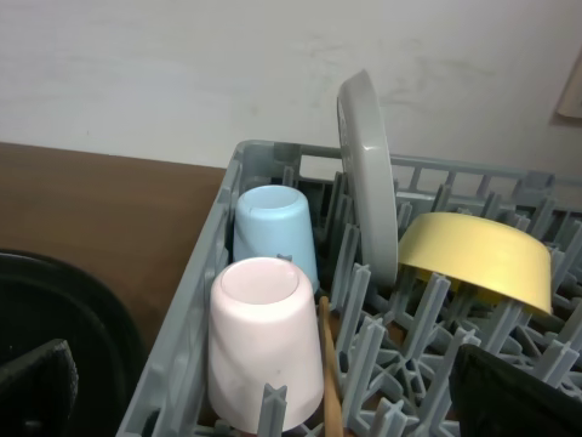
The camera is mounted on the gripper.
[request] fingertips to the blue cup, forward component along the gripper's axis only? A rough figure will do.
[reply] ~8 inches.
